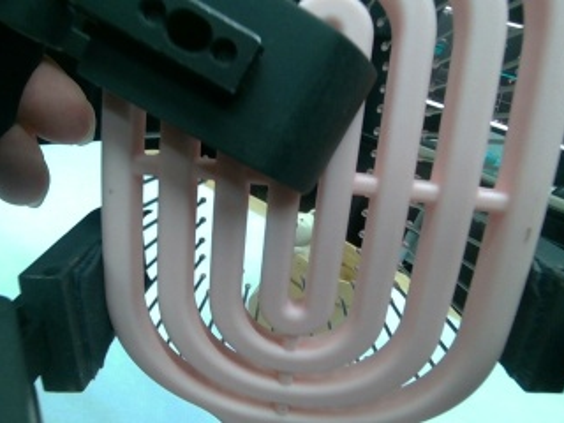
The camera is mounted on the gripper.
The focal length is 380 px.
Tell me the distance from the viewpoint to the point at x=385, y=242.
0.066 m.

Tell me the distance from the viewpoint to the point at x=547, y=339.
0.072 m.

Tell me the distance from the viewpoint to the point at x=559, y=296.
0.070 m.

